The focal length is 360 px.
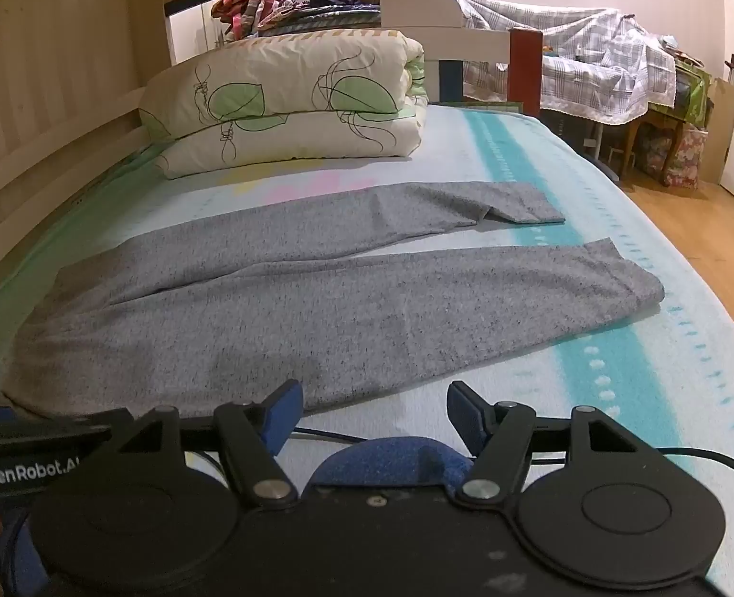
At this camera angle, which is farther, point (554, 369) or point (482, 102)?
point (482, 102)

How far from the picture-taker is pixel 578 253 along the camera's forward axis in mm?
447

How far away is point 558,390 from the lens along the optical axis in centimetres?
28.9

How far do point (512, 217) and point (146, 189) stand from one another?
87.9 cm

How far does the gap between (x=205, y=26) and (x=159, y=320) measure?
1.675m

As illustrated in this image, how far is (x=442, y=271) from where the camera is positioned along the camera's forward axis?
43.3cm

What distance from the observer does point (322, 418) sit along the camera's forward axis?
29.2 centimetres

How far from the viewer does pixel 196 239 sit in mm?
527

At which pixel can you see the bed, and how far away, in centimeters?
[608, 369], 29.8 centimeters

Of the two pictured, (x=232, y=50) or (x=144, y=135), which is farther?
(x=144, y=135)

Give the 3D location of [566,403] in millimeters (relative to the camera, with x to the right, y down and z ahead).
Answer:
(182, 96, 277)

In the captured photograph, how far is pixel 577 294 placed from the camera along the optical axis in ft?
1.254

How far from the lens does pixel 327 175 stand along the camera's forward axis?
0.699m

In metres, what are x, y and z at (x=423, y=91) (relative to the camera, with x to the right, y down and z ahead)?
(0.175, -0.666, 0.992)

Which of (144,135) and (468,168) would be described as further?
(144,135)

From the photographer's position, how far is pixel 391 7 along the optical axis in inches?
33.04

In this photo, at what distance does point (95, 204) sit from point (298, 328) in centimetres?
87.7

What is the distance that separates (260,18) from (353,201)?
4.777 feet
